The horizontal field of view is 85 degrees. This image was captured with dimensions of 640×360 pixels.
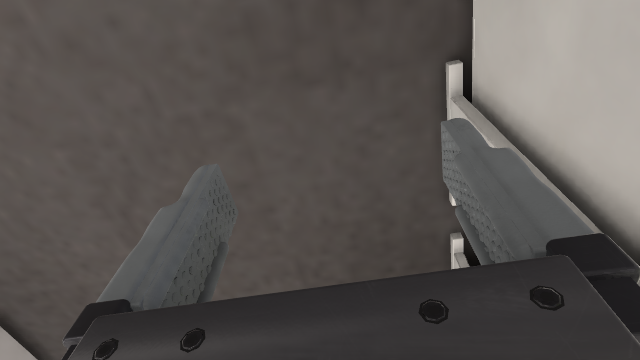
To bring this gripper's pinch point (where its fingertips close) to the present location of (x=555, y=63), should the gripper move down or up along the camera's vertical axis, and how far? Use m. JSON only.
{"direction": "up", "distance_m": 0.143}

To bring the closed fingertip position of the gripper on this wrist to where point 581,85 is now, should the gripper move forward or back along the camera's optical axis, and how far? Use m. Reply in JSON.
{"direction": "forward", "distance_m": 0.243}

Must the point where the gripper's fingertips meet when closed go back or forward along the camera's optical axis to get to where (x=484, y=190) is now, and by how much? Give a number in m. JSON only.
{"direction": "back", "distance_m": 0.055}

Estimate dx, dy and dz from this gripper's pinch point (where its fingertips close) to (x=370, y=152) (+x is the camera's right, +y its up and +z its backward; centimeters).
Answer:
(12.4, 6.6, -73.4)

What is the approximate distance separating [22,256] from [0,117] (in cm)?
49.8

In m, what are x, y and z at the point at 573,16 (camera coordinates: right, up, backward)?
(0.284, 0.183, -0.390)

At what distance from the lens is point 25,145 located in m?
0.897

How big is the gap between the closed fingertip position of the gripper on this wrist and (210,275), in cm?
6.5

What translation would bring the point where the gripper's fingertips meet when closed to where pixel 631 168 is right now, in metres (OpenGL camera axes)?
(0.303, 0.007, -0.191)

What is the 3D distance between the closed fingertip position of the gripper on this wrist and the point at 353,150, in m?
0.740

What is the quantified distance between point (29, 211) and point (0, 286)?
0.406 m

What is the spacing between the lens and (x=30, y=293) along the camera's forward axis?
1.202 meters

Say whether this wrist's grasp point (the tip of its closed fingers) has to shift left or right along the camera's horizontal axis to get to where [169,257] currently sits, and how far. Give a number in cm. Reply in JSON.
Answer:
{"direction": "left", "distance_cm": 5.0}

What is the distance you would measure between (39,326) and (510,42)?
1.724 meters

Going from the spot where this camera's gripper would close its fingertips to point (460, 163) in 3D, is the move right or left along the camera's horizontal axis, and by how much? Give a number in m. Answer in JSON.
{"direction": "right", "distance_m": 0.041}

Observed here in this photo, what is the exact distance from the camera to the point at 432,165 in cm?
90.4

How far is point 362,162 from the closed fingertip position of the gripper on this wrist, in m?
0.758

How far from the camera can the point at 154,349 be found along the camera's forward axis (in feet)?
0.209

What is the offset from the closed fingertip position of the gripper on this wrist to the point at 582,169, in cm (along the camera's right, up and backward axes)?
(31.3, 0.9, -26.8)

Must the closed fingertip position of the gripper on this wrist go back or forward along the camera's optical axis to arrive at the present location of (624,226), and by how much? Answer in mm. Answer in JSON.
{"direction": "forward", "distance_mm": 214}
